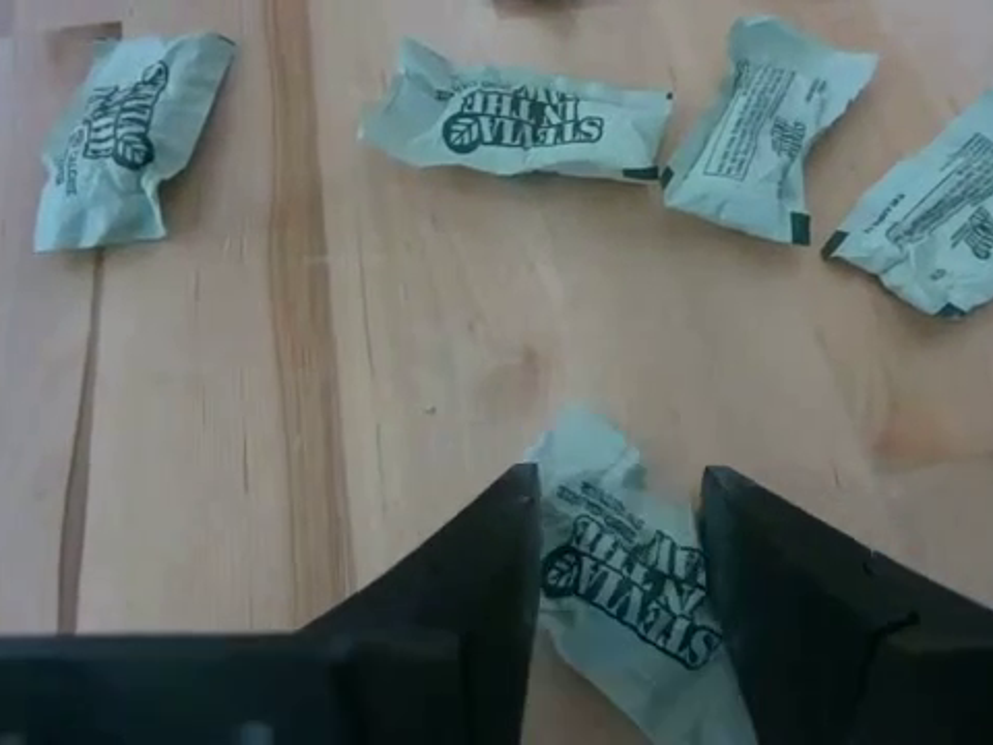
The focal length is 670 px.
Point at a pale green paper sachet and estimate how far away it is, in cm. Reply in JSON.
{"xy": [499, 121], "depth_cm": 13.7}
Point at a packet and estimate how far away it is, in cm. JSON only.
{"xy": [123, 141], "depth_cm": 13.4}
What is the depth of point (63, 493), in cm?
11.2
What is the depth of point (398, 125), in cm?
13.6
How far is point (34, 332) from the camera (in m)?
0.125
